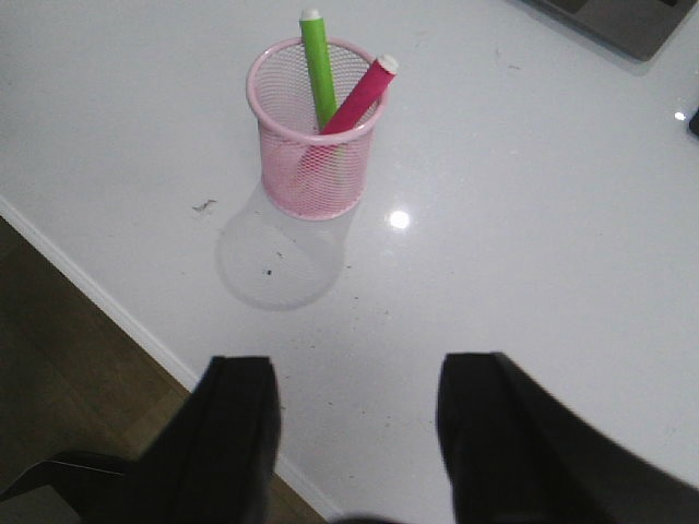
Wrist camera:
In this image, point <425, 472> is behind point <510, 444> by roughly 23.6 cm.
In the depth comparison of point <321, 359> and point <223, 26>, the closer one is point <321, 359>.
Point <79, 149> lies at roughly 42.1 cm from the camera.
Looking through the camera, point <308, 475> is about 32.2 cm away.
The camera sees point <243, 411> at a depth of 9.6 cm.
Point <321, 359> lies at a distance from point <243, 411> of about 26.4 cm.
